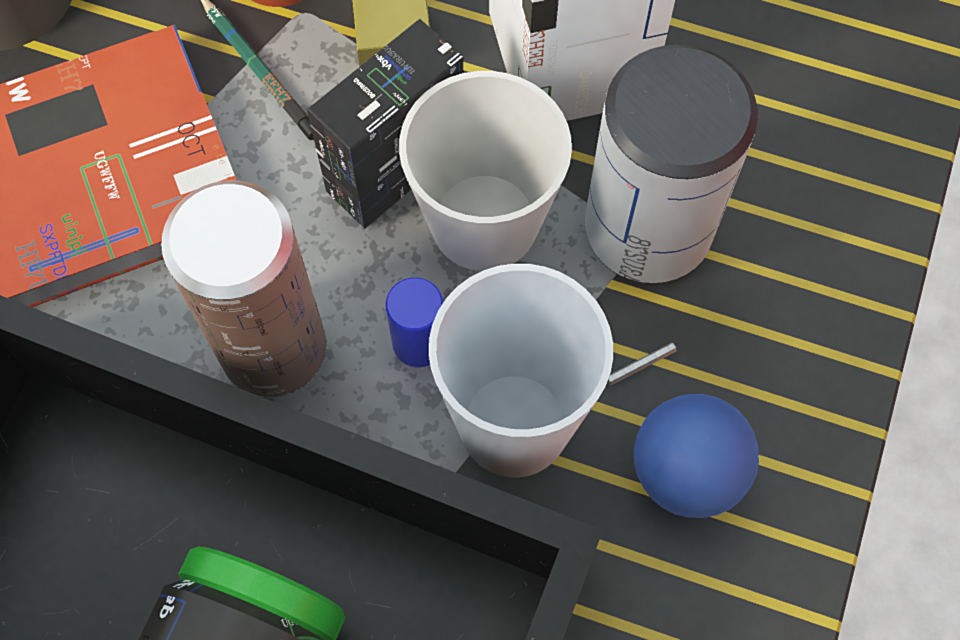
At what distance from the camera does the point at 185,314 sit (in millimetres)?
660

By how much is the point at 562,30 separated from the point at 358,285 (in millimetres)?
162

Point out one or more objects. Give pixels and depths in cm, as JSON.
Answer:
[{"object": "cylinder", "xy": [412, 319], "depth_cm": 60.2}, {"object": "cup", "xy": [485, 164], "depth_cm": 67.5}]

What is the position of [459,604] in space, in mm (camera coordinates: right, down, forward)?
(-9, 131, 604)

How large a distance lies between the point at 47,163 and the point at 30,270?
0.195 ft

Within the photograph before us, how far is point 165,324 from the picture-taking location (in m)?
0.658

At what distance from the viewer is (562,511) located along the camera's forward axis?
2.046 feet

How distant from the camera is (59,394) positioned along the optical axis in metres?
0.641

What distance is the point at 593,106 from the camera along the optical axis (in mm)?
692

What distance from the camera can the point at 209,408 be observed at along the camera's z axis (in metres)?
0.563

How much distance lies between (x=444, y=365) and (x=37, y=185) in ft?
0.814

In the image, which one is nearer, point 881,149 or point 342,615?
point 342,615

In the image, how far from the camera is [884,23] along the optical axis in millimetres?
723

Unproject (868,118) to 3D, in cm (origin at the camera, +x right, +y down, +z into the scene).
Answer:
(20.7, -10.7, 70.1)

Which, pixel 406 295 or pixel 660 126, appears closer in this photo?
pixel 660 126

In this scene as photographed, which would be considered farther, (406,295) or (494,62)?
(494,62)

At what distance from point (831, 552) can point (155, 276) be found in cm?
35.8

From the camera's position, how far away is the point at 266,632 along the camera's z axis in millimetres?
525
